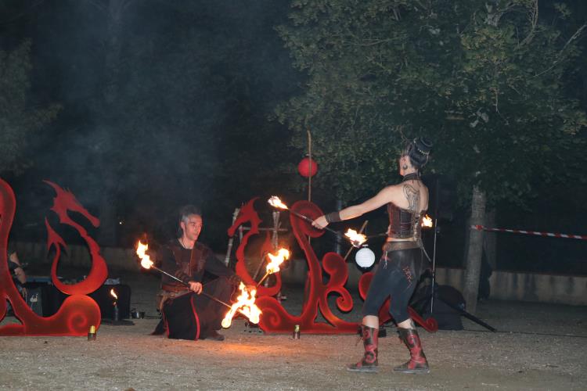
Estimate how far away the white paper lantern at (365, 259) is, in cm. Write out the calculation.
Edge pixels: (365, 246), (365, 269)
Physical span ≈ 30.5 cm
Span in pixels = 269 - 246 = 23 px
Focal length ≈ 810 px
Depth = focal length · physical span / span in pixels = 810 · 30.5 / 23 = 1074.1 cm
